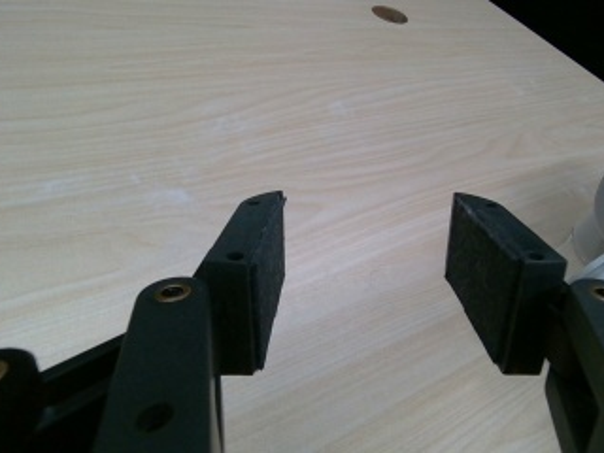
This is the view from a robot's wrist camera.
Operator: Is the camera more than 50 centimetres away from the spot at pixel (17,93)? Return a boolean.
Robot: false
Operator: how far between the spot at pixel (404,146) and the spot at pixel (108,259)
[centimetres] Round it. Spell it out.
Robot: twenty-four centimetres
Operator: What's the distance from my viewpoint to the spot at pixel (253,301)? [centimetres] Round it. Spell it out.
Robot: eight centimetres
